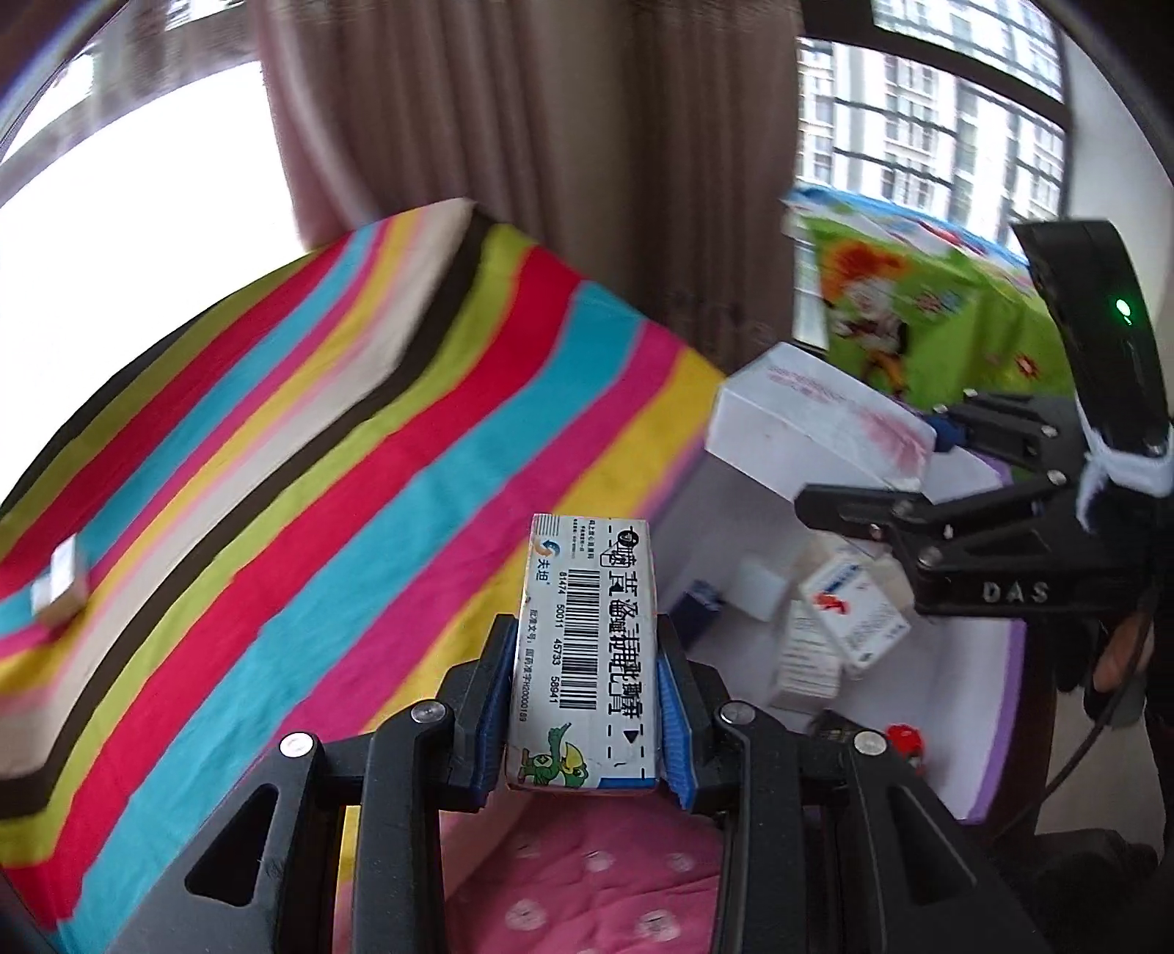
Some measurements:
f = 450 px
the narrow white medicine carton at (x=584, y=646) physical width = 3.2 centimetres
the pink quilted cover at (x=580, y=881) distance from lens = 16.9 centimetres
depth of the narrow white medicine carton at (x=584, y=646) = 9.9 centimetres
